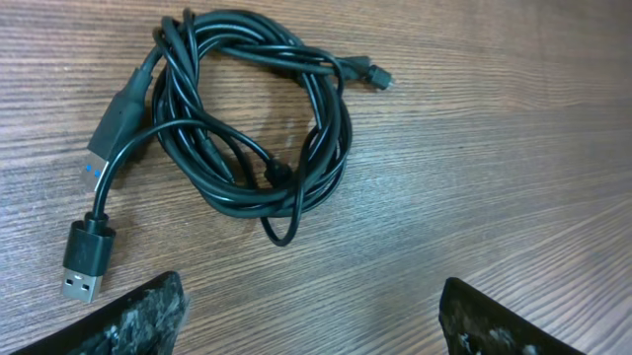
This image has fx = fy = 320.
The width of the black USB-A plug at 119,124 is 13 millimeters.
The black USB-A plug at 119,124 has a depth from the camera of 118 millimeters.
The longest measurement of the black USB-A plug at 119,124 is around 51 millimeters.
